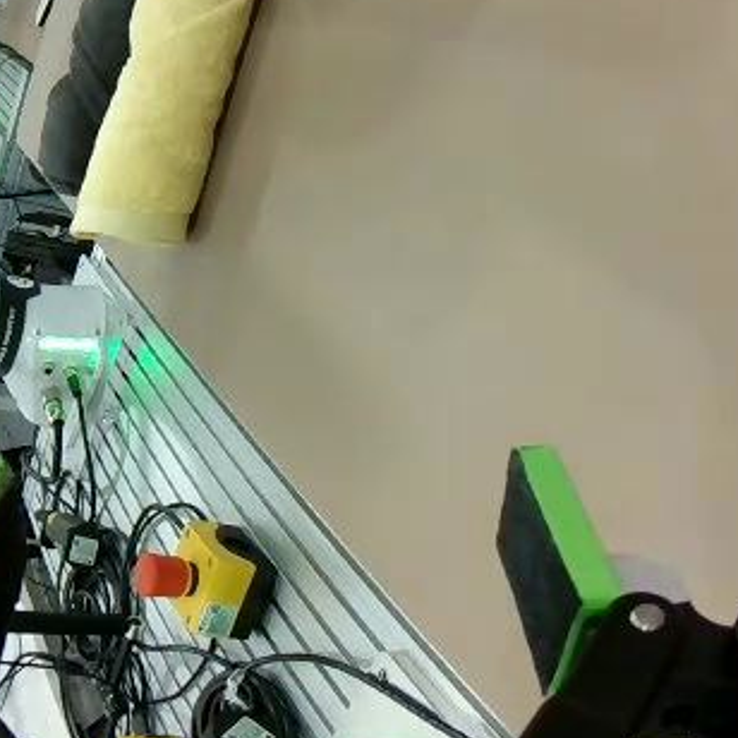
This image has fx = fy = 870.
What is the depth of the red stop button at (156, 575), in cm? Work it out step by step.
True size ≈ 5.1 cm
Edge pixels: (132, 575), (195, 575)
Size in pixels = 195 − 132 = 63 px
Depth = focal length × true size / size in pixels = 870 × 5.1 / 63 = 70.4 cm
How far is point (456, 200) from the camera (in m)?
0.38
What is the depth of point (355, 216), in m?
0.44
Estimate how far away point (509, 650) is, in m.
0.29
